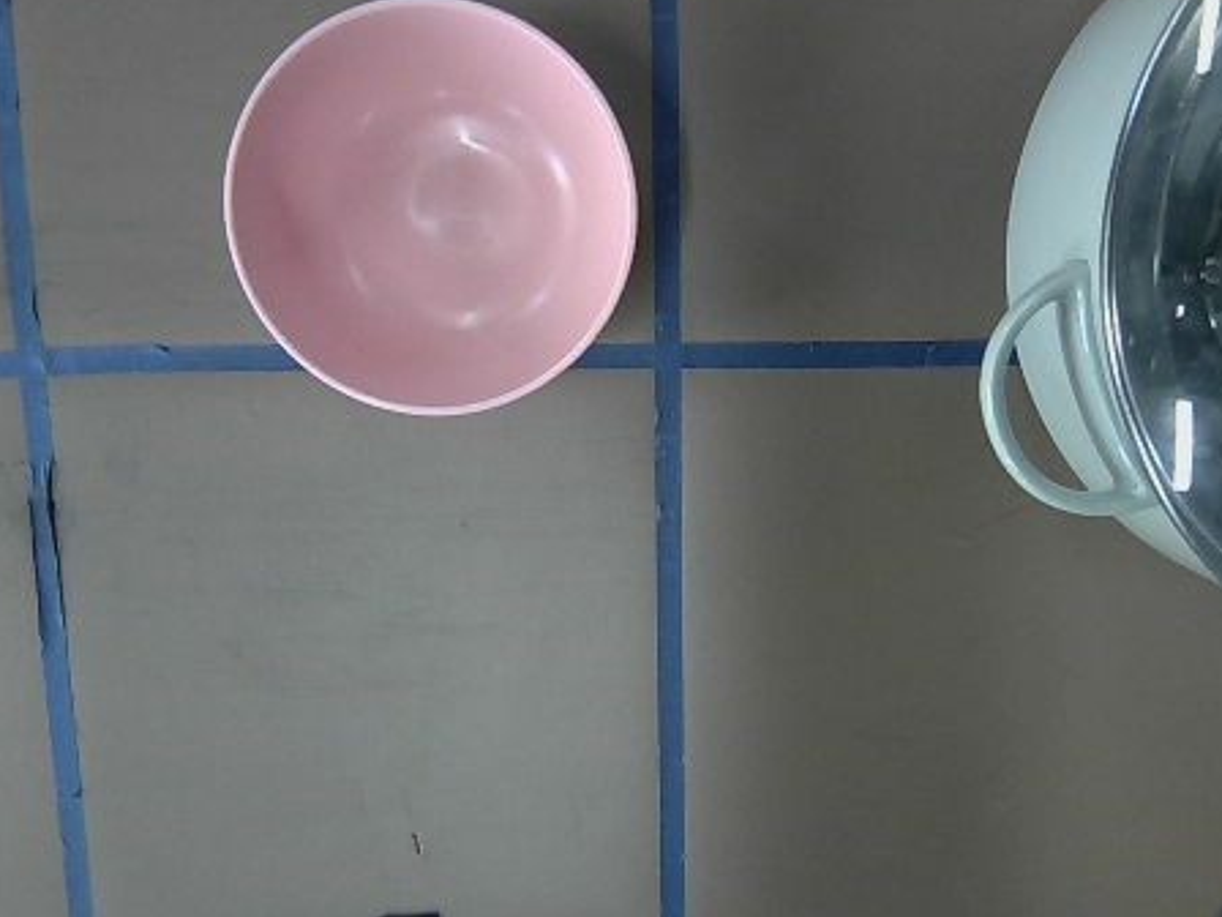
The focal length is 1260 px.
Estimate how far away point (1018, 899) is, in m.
0.51
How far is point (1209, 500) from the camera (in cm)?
35.2
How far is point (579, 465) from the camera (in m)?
0.48
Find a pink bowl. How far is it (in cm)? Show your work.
Location: (429, 206)
Endpoints: (225, 204), (634, 204)
Apparent size = 634 - 225 = 409 px
Real size ≈ 13.4 cm
Distance = focal length × real size / apparent size = 1260 × 13.4 / 409 = 41.3 cm
